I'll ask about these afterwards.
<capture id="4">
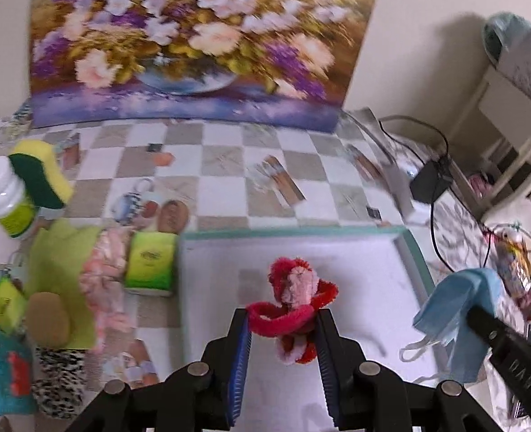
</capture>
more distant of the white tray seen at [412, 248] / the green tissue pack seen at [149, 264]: white tray
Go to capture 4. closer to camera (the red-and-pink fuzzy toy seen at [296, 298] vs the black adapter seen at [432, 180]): red-and-pink fuzzy toy
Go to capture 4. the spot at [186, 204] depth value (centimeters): 33.2
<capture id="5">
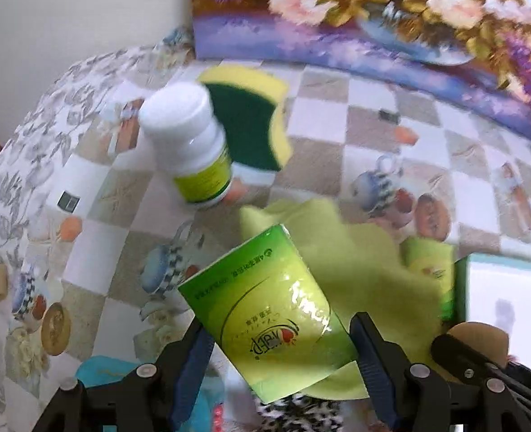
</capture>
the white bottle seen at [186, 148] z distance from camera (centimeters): 17.9
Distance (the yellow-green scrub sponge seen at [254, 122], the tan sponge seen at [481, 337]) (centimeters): 21.2
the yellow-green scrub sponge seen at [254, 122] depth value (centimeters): 20.3
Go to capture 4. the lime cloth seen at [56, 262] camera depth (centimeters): 19.2
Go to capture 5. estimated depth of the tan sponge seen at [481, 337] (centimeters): 11.0
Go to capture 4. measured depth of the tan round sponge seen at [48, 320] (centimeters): 17.0
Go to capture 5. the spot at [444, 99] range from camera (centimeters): 31.4
